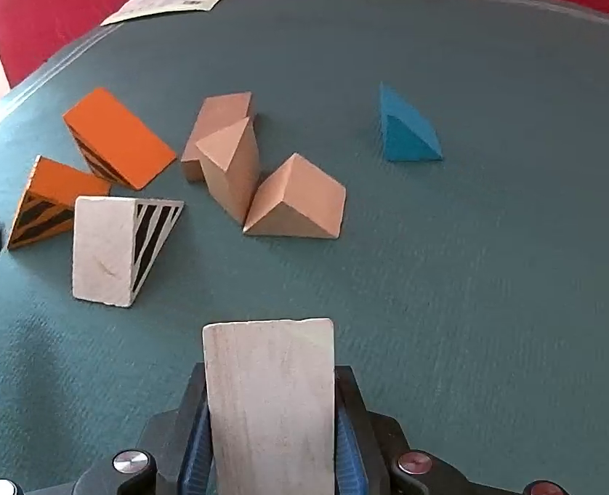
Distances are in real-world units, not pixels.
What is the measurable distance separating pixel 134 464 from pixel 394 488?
0.048 meters

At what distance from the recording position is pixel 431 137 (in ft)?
0.659

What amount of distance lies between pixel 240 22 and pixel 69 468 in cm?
36.9

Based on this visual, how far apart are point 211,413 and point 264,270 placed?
0.074 metres

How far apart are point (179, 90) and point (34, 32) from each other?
59.7cm

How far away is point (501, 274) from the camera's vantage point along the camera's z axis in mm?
153

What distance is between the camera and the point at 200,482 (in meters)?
0.081

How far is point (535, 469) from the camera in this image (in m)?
0.104

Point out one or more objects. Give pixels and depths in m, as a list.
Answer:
- striped white wedge (123, 251): 0.157 m
- white block (272, 426): 0.098 m

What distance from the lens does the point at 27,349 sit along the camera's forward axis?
14.8 centimetres

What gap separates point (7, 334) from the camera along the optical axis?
0.154 meters

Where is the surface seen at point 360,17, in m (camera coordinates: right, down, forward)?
(0.050, -0.194, 0.341)

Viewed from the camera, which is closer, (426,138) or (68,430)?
(68,430)

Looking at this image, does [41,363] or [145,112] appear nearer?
[41,363]

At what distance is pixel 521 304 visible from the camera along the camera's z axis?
143mm

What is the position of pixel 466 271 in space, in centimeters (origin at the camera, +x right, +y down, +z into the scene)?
(5.9, 0.8, 15.5)

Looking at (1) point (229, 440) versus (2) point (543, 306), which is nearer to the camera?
(1) point (229, 440)

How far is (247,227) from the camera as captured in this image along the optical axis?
0.176 metres
